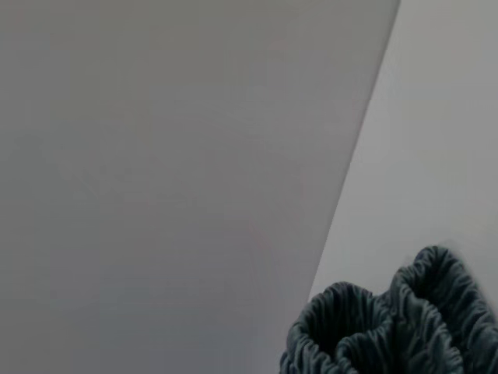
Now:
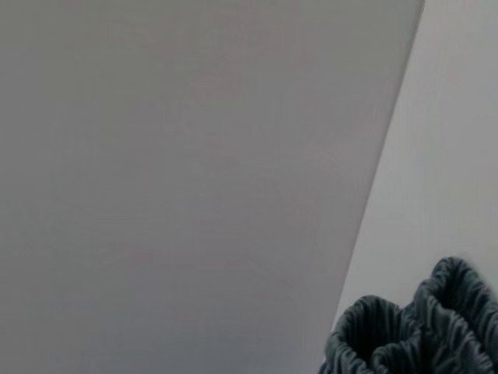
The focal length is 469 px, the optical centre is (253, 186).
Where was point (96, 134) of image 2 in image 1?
[50, 91]
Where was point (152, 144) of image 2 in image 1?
[115, 104]
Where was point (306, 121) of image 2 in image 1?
[286, 83]
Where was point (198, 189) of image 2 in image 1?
[168, 156]
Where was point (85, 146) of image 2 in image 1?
[38, 105]
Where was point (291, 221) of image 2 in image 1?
[268, 192]
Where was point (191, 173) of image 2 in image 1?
[159, 138]
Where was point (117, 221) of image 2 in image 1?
[76, 190]
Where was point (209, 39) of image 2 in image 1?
out of view
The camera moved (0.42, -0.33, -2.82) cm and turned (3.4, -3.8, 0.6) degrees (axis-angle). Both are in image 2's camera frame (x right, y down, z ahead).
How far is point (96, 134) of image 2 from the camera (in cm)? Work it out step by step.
In image 1: (50, 91)
Lens distortion: small
With the camera's turn undone = (50, 91) rotated by (-3.4, 3.8, -0.6) degrees = (87, 124)
Parallax in y = 124 - 134 = -10 px
Pixels from centre = 124 - 186 = -62 px
Depth = (focal length · move down - pixels from centre · move ahead) / parallax = (469 · (-0.33) - (-62) · (-2.82)) / (-10) = (-154.77 - 174.84) / (-10) = -329.61 / (-10) = 33.0 cm
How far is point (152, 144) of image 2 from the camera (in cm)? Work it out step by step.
In image 1: (115, 104)
Lens distortion: small
With the camera's turn undone = (115, 104) rotated by (-3.4, 3.8, -0.6) degrees = (149, 135)
Parallax in y = 135 - 144 = -9 px, too small to triangulate
Depth ≈ 34.4 cm
